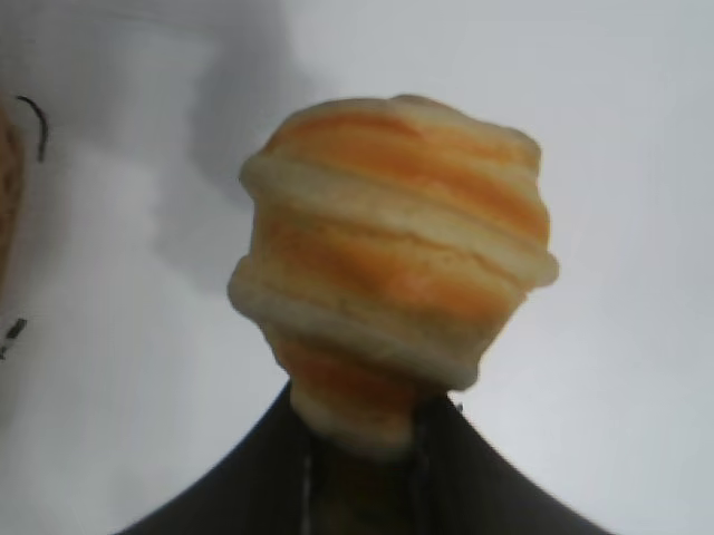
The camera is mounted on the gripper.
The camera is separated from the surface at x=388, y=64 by 35 centimetres.
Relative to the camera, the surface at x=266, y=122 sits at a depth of 34 centimetres.
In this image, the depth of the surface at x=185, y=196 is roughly 33 centimetres.
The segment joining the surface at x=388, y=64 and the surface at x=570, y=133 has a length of 12 centimetres.
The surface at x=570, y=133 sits 35 centimetres from the camera.
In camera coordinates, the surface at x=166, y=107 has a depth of 33 centimetres.
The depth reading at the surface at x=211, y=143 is 33 centimetres.
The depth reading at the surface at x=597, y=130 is 36 centimetres.
